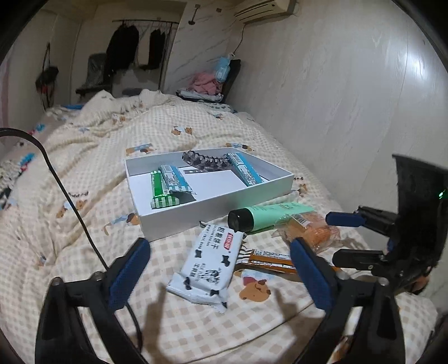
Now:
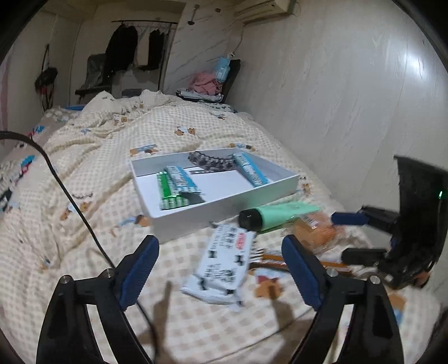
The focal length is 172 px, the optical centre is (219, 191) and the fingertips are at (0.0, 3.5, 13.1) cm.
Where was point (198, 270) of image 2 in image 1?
[184, 269]
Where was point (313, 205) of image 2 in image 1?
[308, 206]
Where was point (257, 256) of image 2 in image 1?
[245, 257]
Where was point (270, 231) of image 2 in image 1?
[262, 231]
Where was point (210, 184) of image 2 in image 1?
[203, 184]
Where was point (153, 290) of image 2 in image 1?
[139, 288]
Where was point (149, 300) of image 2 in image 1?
[135, 298]
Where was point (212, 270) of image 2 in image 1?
[198, 269]
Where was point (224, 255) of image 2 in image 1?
[211, 255]
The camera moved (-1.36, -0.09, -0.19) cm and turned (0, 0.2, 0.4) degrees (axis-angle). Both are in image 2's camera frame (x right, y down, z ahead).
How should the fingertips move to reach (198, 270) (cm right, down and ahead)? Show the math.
In image 1: (184, 269)
Lens distortion: too large to triangulate
Depth by eye ≈ 14.9 cm
Right of the camera ≈ -1.9 cm
Down from the camera ≈ 7.4 cm
Offset = (right, down, depth) - fingertips = (-1.9, 7.4, 14.9) - (0.0, 3.5, 13.1) = (-1.9, 3.9, 1.8) cm
Between the fingers? no
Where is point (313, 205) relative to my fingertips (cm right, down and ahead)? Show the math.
In image 1: (308, 206)
Lens distortion: too large to triangulate
Depth by eye ≈ 27.6 cm
Right of the camera ≈ 16.9 cm
Down from the camera ≈ 2.6 cm
Offset = (right, down, depth) - fingertips = (16.9, 2.6, 27.6) - (0.0, 3.5, 13.1) = (16.9, -0.9, 14.5) cm
Between the fingers? no
